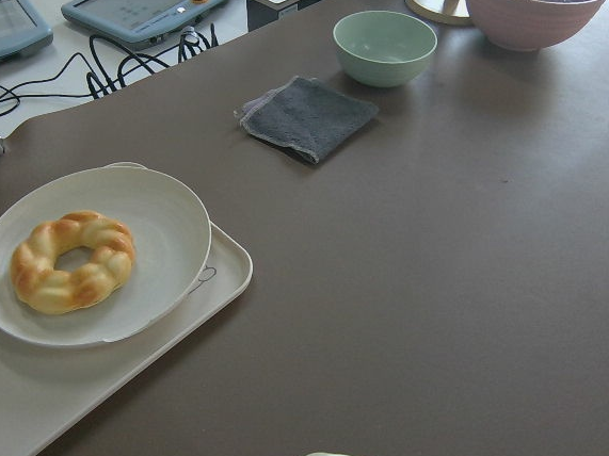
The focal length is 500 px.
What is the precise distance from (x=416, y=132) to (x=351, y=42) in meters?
0.173

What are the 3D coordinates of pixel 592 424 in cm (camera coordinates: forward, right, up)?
(37.2, 21.6, -14.8)

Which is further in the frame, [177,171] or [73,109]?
[73,109]

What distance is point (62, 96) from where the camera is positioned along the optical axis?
0.788m

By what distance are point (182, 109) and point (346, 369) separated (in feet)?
1.260

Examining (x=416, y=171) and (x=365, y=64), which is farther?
(x=365, y=64)

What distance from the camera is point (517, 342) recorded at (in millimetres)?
415

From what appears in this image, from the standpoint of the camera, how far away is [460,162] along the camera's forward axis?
22.08 inches

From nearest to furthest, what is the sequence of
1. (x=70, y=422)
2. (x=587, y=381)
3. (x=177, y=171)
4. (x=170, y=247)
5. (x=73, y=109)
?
(x=70, y=422) < (x=587, y=381) < (x=170, y=247) < (x=177, y=171) < (x=73, y=109)

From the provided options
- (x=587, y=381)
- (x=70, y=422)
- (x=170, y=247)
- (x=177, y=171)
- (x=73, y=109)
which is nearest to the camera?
(x=70, y=422)

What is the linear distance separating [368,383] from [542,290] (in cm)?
18.8

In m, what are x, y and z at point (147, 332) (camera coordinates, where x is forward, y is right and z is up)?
(0.409, -0.129, -0.087)

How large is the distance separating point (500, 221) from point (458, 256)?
70 millimetres

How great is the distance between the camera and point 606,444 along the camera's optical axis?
14.26 inches

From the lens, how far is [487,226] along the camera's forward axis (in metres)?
0.500

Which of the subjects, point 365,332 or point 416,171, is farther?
point 416,171

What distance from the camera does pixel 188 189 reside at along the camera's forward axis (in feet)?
1.590

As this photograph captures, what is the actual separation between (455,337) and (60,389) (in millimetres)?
318

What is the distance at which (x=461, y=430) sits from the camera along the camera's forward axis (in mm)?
366

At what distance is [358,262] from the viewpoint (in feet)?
1.527

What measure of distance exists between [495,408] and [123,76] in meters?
0.724

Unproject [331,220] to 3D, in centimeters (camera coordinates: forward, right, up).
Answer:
(49.9, 2.7, 0.8)

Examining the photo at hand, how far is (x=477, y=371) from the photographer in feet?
1.304
